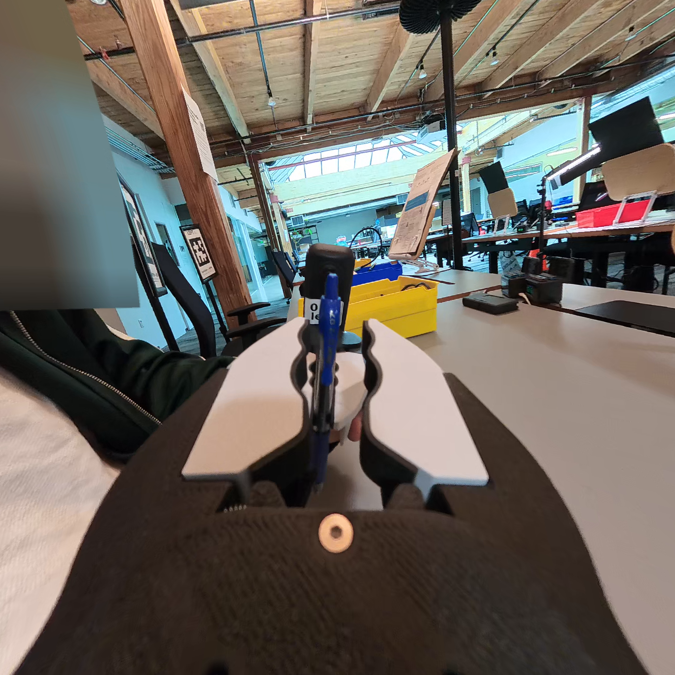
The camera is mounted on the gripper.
Is the pen at column 327, row 368 at less than 0.2 m from the camera?
yes
Checking: how far is the spot at pixel column 457, row 81 from my camera right now?
4.97 m
So how far away from us is the spot at pixel column 333, row 16 in this picture?
2.71 m
Work out how far the spot at pixel column 483, row 34 is from the camera's viewpoint.
3.83 m
Tell me how far into the scene the spot at pixel column 351, row 381 sits, measured from the camera.
0.19 m
Distance between the pen at column 327, row 368 and the spot at pixel column 630, row 212 please
2.37 m
